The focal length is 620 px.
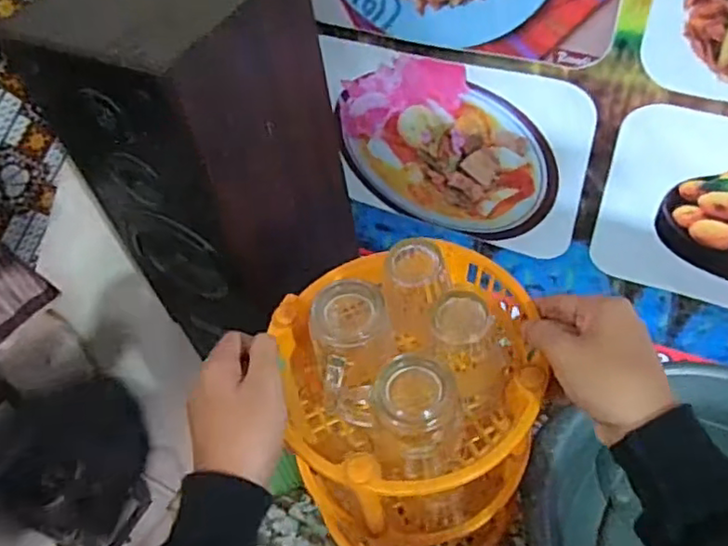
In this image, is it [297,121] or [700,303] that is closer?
[297,121]

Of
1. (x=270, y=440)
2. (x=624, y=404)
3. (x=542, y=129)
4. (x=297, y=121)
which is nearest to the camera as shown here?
(x=624, y=404)

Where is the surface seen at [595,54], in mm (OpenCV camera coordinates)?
(351, -331, 906)

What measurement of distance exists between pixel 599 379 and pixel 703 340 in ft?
3.254

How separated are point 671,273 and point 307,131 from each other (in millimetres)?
752

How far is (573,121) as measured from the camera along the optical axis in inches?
39.71

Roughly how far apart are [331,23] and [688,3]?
1.896 feet

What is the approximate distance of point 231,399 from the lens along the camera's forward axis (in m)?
0.453

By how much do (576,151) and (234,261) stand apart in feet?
1.987

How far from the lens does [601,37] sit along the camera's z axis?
2.890ft

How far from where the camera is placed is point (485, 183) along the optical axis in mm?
1206

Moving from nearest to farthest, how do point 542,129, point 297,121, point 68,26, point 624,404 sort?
point 624,404 → point 68,26 → point 297,121 → point 542,129

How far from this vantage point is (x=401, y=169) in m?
1.287

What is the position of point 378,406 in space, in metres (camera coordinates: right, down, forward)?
(0.012, 0.092, 0.437)

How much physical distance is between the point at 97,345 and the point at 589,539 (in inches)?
33.80

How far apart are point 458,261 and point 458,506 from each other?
23.2 centimetres

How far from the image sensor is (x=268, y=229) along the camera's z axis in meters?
0.917

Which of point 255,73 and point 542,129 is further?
point 542,129

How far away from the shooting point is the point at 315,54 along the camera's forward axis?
876 millimetres

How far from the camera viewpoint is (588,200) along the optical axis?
1.119 meters

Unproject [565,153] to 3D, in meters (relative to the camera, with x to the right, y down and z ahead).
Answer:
(0.358, -0.212, 1.066)

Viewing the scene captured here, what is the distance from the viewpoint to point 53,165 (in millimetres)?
960
